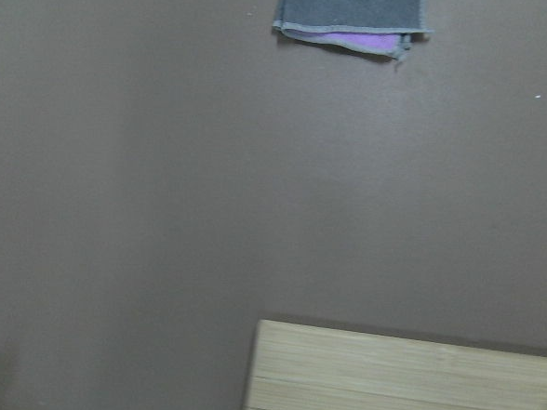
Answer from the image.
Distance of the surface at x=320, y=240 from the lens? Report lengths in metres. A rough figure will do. 0.36 metres
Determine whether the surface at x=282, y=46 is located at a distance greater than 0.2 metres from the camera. yes
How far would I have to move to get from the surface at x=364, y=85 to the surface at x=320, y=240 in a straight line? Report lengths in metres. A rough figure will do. 0.14 metres
